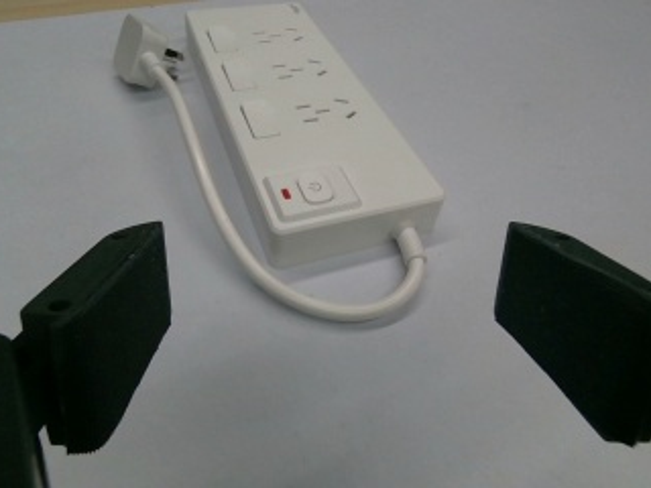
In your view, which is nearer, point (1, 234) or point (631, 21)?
point (1, 234)

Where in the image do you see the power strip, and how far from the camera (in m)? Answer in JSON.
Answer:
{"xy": [312, 131], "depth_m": 0.229}

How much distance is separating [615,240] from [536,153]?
7.2 cm

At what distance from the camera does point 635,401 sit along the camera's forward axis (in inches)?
2.87

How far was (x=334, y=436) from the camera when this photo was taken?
15.9 centimetres

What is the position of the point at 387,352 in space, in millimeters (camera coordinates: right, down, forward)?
(25, 44, 182)

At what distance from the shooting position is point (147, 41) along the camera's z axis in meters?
0.257

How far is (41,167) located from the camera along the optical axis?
225 mm

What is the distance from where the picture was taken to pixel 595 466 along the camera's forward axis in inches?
6.44

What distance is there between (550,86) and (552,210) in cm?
13.6

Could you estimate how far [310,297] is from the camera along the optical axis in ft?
0.605

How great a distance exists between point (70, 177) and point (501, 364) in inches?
8.88

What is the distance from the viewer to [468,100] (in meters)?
0.308

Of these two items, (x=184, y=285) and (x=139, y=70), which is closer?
(x=184, y=285)

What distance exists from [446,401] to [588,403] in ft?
0.317

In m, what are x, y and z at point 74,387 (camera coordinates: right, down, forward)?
(-0.039, 0.022, 0.066)

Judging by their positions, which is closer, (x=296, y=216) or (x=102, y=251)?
(x=102, y=251)

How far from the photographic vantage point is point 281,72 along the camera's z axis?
263 millimetres
